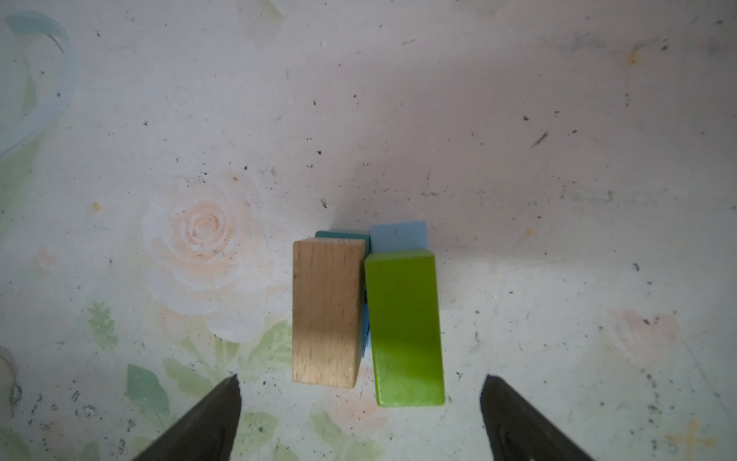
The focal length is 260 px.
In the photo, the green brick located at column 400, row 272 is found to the right of the gripper.
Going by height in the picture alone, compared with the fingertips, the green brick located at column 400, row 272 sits higher.
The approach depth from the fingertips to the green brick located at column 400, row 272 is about 2.9 cm.
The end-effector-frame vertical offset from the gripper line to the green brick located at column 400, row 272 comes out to 2.8 cm up.
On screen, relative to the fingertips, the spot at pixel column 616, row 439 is lower.
